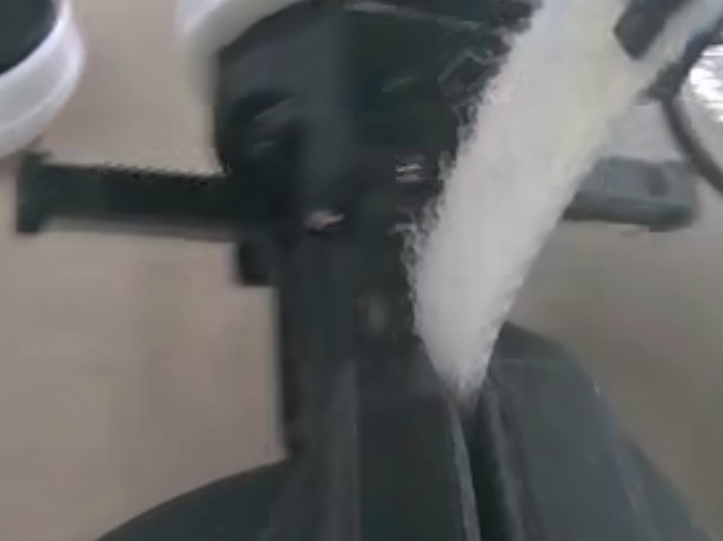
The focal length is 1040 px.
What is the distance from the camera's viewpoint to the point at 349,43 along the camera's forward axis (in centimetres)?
15.2

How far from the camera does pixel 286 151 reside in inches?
6.83

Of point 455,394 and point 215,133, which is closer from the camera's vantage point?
point 455,394

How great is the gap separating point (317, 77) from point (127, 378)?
0.10m

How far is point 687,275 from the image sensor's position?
0.28 m

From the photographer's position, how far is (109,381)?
0.748 feet

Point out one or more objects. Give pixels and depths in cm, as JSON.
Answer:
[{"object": "fuzzy white strap", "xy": [579, 80], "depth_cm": 6.8}]

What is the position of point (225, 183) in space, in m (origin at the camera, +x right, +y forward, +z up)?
(-0.024, 0.188, 0.016)

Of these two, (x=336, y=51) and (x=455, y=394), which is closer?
(x=455, y=394)

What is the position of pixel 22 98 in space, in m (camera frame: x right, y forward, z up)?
(-0.086, 0.264, 0.043)

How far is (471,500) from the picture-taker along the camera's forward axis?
65mm

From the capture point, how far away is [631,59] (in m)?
0.07

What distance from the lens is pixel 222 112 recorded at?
18.1 cm

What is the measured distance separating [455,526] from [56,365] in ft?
0.60

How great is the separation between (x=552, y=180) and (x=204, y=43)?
0.407ft

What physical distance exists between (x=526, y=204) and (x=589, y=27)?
0.040 feet

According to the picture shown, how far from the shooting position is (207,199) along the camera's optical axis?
0.19m
